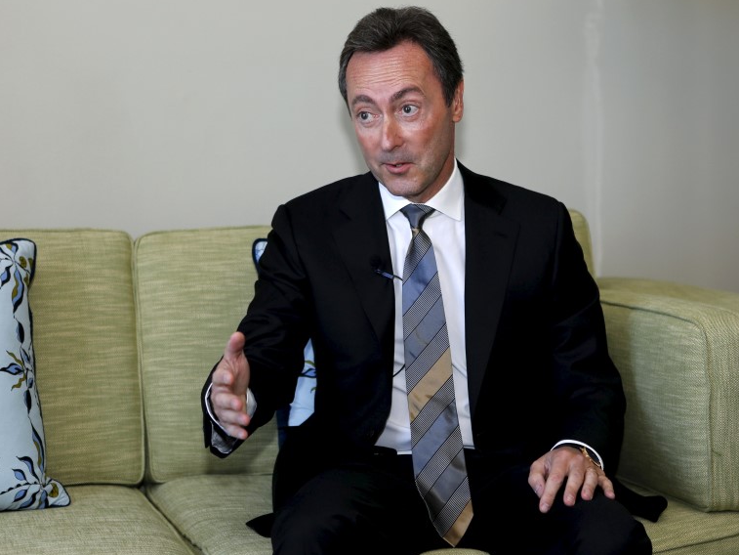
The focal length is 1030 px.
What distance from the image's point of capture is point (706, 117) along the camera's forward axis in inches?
129

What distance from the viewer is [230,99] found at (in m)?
2.68

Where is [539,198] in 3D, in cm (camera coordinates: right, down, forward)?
(35, -16, 213)

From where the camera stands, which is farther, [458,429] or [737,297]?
[737,297]

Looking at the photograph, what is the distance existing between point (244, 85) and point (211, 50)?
0.12m

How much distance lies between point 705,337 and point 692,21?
1595 millimetres

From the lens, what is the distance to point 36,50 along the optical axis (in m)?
2.47

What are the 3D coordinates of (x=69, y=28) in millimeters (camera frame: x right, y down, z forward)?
(-726, -602, 2495)

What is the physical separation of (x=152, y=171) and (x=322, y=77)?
53 centimetres

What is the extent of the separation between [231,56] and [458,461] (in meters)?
1.31

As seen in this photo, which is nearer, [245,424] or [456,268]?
[245,424]

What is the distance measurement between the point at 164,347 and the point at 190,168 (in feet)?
1.90

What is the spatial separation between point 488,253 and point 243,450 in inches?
28.8

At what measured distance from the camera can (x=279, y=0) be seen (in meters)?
2.71

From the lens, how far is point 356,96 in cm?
201

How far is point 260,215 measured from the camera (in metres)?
2.74

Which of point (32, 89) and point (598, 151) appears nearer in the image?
point (32, 89)

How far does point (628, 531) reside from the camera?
1657mm

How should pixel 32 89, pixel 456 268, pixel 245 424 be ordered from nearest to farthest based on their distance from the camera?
pixel 245 424 → pixel 456 268 → pixel 32 89

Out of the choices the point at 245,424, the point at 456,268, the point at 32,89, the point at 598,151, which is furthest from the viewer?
the point at 598,151

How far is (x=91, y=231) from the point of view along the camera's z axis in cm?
231

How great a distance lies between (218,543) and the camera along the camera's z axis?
183 cm

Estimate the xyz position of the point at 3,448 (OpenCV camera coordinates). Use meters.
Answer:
(-0.69, 0.32, 1.94)
